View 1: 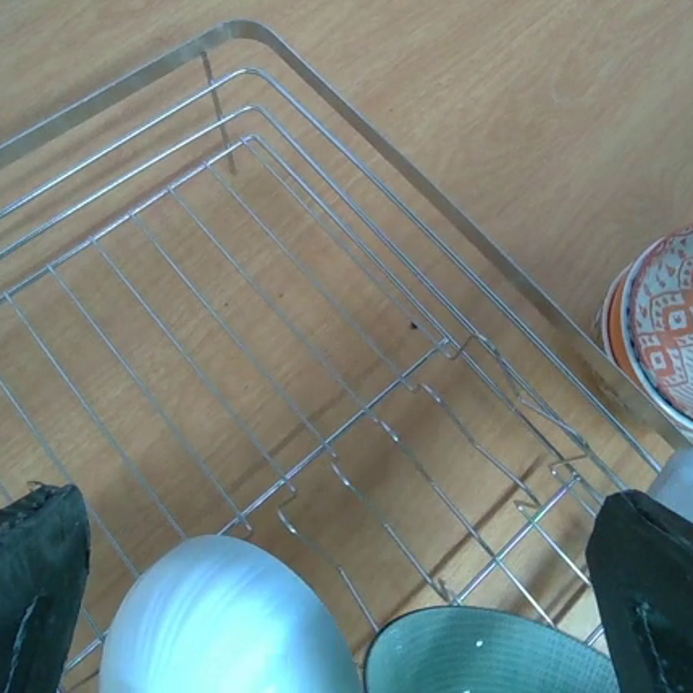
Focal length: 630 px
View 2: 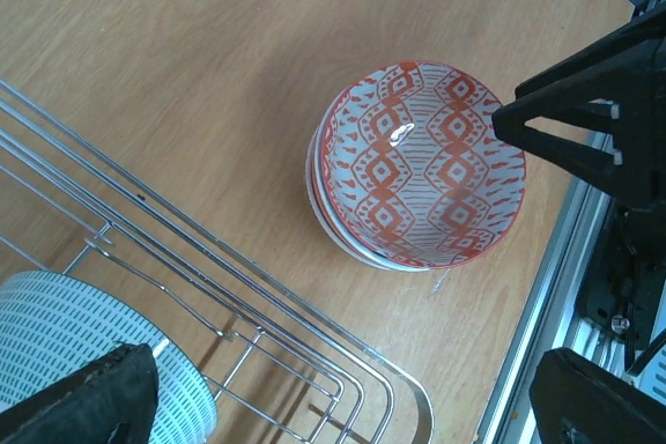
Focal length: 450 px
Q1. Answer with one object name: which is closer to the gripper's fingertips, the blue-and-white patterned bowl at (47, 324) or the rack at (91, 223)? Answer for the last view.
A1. the blue-and-white patterned bowl

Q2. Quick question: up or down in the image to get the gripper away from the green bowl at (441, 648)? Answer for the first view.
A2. up

